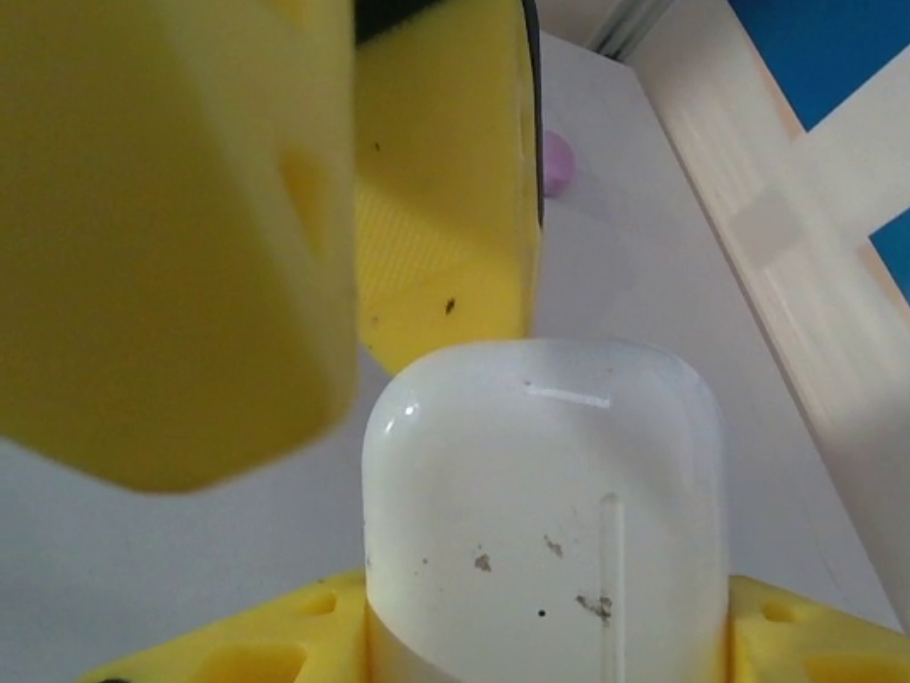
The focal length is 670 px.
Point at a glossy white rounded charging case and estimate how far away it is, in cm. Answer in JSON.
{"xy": [548, 494], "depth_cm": 7.4}
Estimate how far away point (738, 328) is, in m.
0.648
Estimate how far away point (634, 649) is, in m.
0.074
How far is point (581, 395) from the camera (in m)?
0.075
